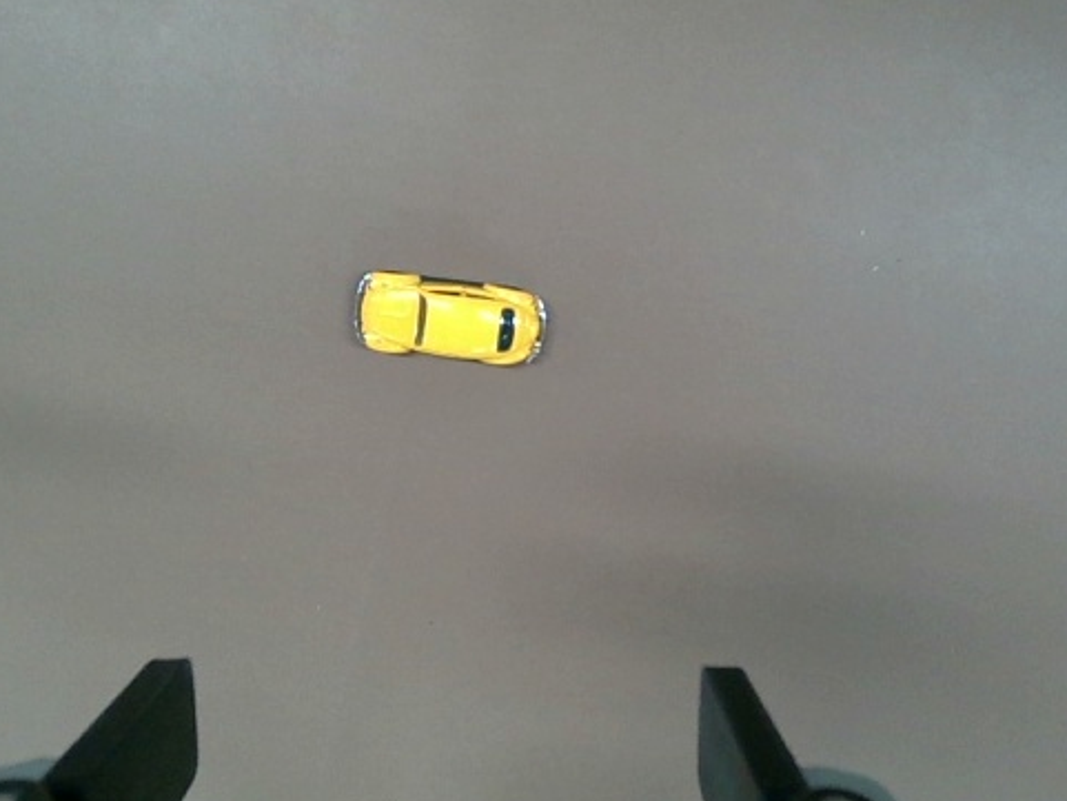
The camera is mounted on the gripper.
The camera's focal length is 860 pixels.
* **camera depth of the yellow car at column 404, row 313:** 49.6 cm
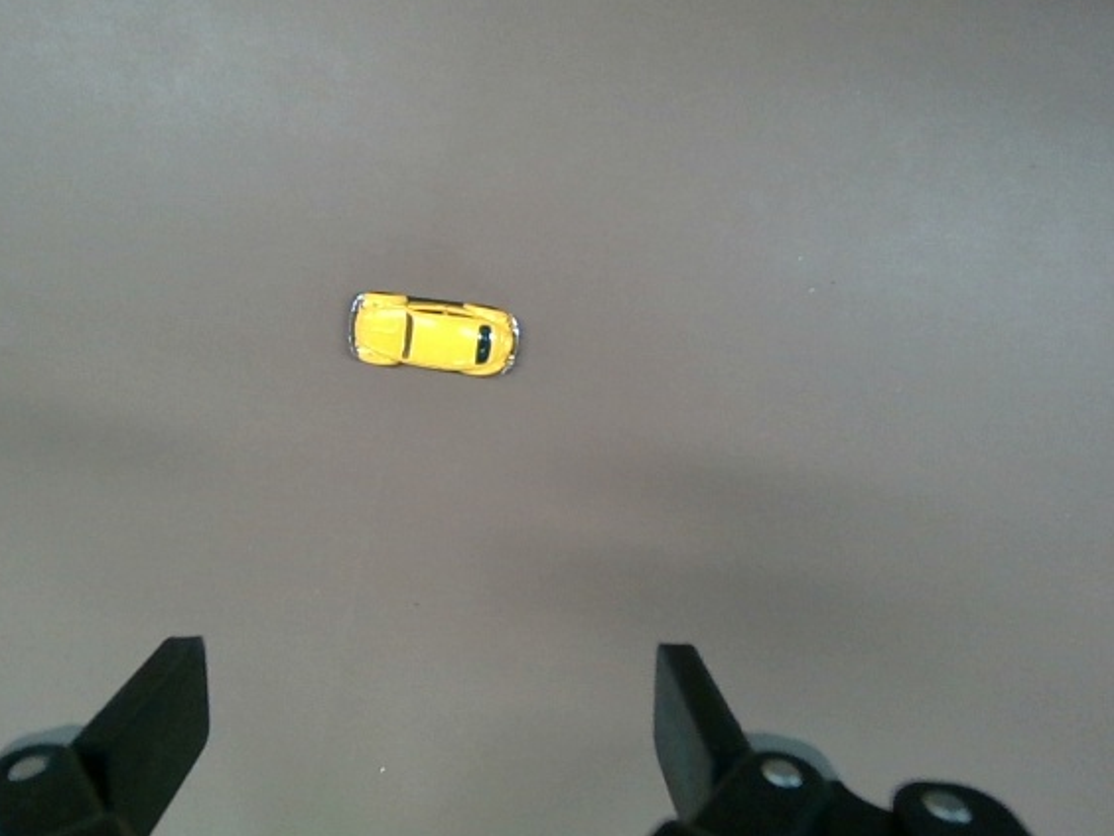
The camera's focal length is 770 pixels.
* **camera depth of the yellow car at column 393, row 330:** 49.6 cm
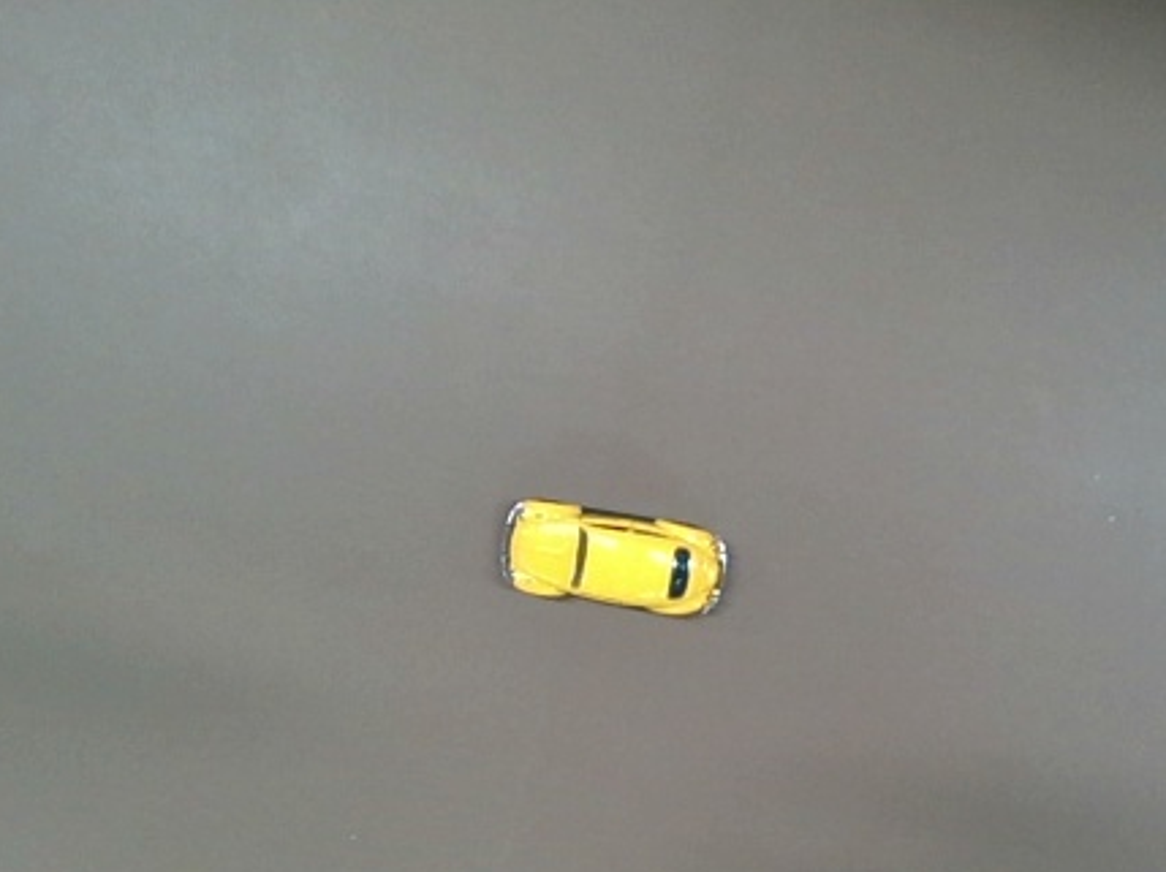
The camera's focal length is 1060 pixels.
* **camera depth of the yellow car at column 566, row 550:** 51.7 cm
